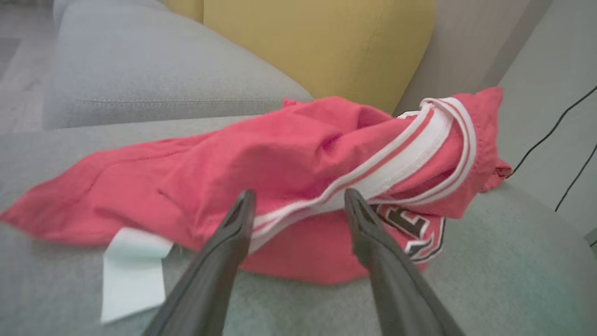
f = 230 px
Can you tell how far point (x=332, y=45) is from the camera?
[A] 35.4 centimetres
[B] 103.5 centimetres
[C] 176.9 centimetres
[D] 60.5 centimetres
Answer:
[D]
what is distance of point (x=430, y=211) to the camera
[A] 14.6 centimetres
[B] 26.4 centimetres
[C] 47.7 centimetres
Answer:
[A]
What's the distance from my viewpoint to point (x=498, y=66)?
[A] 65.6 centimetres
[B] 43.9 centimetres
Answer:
[A]
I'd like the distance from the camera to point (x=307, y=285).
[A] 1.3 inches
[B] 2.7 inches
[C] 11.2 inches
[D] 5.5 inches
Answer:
[D]
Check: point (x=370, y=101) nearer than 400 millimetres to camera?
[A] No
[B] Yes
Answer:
[A]
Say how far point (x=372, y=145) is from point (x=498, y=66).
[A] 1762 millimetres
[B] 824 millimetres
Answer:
[B]
